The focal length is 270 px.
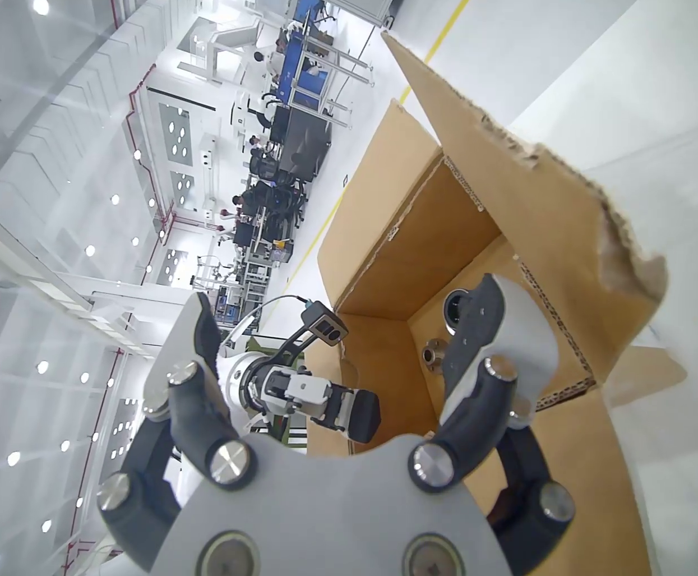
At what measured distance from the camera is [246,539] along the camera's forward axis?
0.156 feet

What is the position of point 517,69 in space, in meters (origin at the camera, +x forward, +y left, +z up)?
(1.078, -0.733, 0.945)

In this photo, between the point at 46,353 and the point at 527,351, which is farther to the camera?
the point at 46,353

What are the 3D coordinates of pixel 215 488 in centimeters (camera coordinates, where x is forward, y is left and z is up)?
(5.4, 2.8, -4.1)

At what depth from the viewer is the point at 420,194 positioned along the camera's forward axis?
0.912 feet

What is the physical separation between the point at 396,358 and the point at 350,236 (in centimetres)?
23.2

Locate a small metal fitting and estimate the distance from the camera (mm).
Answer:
(433, 353), 433 mm

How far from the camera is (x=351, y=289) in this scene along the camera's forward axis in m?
0.408

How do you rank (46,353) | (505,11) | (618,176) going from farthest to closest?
(46,353) → (505,11) → (618,176)

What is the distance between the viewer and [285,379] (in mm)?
260

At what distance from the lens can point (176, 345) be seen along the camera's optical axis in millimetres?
91

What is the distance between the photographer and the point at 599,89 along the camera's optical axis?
0.862 ft

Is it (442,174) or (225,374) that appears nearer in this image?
(442,174)

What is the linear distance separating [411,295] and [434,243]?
4.97 inches

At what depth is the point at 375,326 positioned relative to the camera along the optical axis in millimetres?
496

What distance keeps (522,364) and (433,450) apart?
0.122 feet

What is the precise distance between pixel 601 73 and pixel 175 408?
461 millimetres

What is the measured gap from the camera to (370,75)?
2621mm
